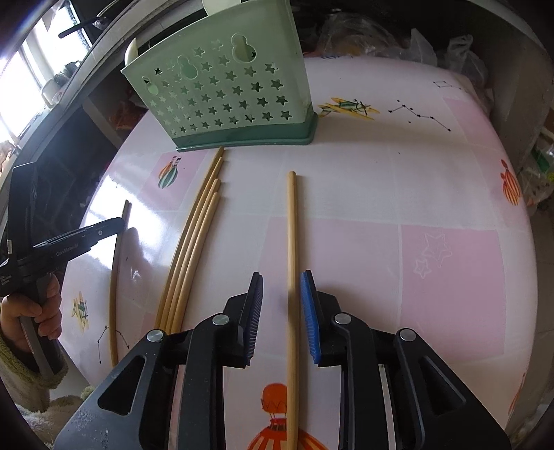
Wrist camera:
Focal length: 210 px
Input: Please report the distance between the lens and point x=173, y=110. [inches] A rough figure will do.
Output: It's about 7 in away.
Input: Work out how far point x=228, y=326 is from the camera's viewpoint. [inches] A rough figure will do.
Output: Somewhere near 3 in.
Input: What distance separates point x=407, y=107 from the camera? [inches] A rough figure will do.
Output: Roughly 8 in from the viewpoint.
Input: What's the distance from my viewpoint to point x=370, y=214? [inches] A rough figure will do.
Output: The depth is 6 in.
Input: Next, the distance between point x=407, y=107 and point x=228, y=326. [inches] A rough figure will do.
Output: roughly 11 in
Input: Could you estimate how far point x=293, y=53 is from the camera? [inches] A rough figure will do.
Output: Close to 5 in.
